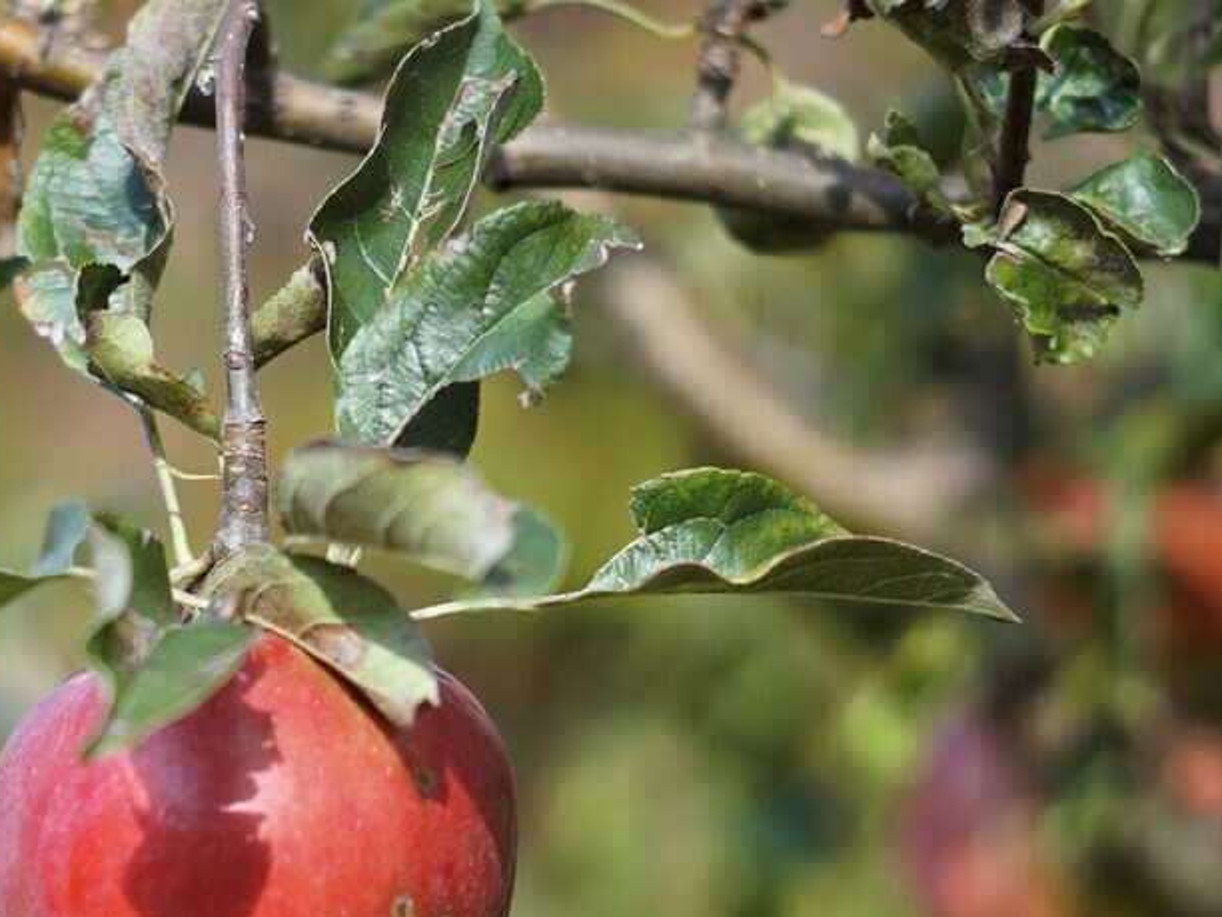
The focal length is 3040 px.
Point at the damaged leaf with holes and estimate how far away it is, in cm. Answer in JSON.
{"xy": [1059, 274], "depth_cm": 46.3}
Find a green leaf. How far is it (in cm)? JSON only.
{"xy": [761, 550], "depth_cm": 42.3}
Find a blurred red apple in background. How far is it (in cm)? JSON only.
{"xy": [1011, 872], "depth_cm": 85.2}
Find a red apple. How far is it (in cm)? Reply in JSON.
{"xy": [246, 882], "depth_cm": 42.7}
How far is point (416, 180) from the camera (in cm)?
45.2
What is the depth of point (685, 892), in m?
0.968
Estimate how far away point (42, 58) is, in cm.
50.7
